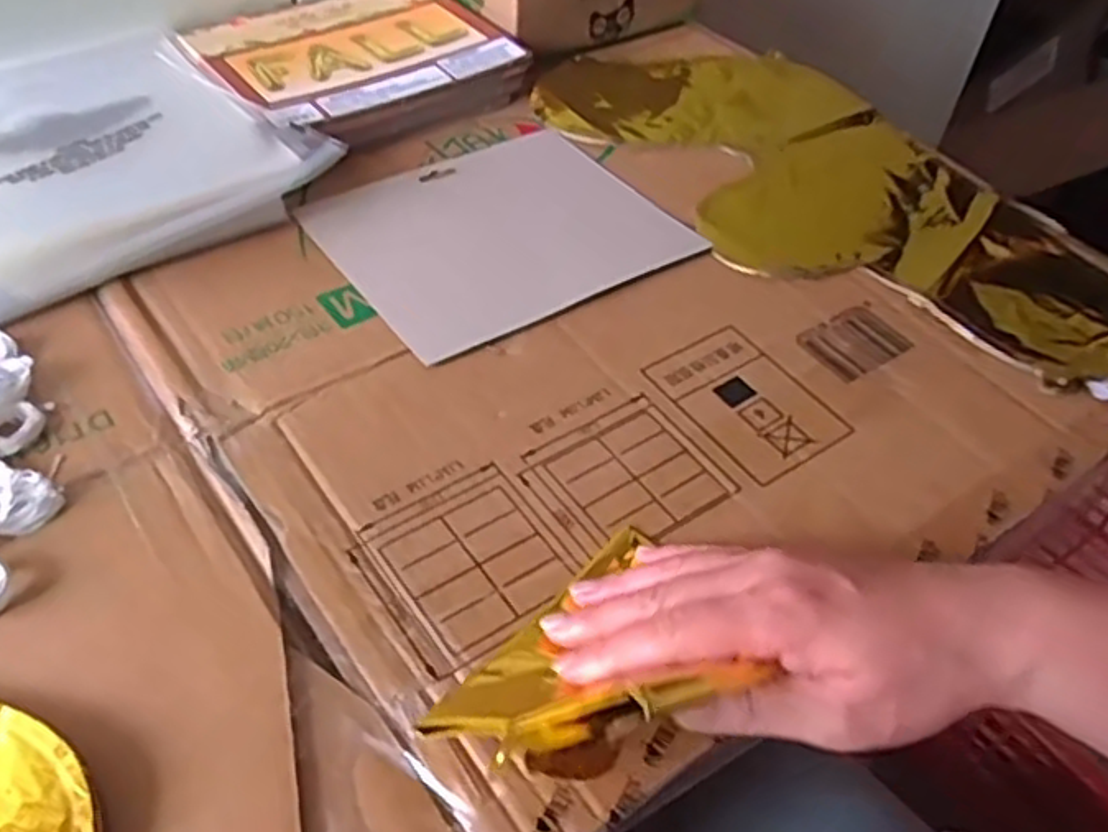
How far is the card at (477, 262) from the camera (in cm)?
56.4
